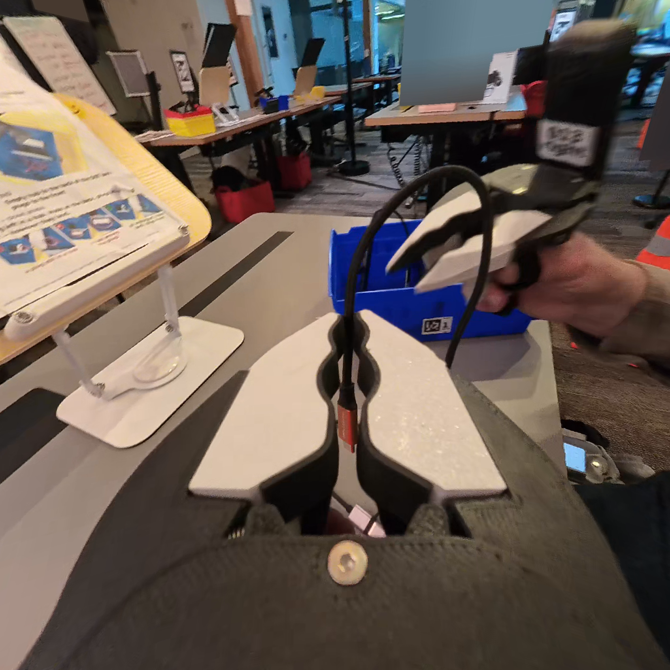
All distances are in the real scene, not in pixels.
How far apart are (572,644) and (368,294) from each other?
369mm

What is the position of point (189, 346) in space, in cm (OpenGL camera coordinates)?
(-22.8, -1.8, -51.5)

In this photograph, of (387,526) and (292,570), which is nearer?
(292,570)

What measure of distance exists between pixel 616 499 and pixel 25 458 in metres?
0.68

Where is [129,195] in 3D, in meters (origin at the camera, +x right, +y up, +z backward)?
(-0.253, 0.173, -0.415)

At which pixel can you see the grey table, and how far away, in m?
[278,274], 0.670 m

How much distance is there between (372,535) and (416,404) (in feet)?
0.84

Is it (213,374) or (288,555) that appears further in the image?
(213,374)

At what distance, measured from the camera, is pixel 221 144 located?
2337mm

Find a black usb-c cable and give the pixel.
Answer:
[401,192]

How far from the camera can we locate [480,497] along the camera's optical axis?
0.197 feet

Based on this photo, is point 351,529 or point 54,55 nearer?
point 351,529

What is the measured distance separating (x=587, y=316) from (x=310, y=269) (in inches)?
19.69

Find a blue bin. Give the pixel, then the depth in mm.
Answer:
(422, 311), 419 mm

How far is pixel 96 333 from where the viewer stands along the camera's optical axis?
58.3 cm

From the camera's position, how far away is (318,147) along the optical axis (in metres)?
4.14

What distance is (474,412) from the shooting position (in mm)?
78

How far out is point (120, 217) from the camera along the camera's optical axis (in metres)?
0.39

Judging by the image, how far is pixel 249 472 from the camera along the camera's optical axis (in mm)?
66

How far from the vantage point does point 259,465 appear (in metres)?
0.07
